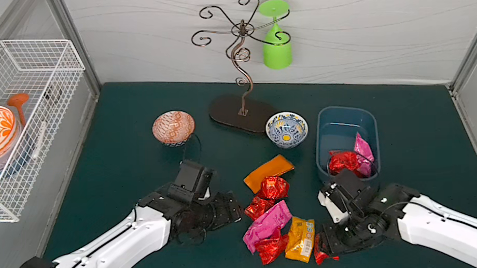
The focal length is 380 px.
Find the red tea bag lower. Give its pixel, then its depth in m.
(272, 248), 0.865 m
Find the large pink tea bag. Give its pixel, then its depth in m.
(276, 217), 0.907 m
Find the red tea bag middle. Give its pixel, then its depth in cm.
(258, 205), 93.8 cm
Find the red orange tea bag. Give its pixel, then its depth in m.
(273, 186), 0.968 m
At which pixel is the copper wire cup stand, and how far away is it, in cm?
(242, 114), 114.8 cm
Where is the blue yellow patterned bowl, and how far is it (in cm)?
(286, 129), 112.1 cm
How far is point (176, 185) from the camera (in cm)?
69.4
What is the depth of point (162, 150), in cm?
108.9
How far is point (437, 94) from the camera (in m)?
1.24
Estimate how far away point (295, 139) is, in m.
1.09
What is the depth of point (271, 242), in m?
0.86
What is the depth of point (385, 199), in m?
0.61
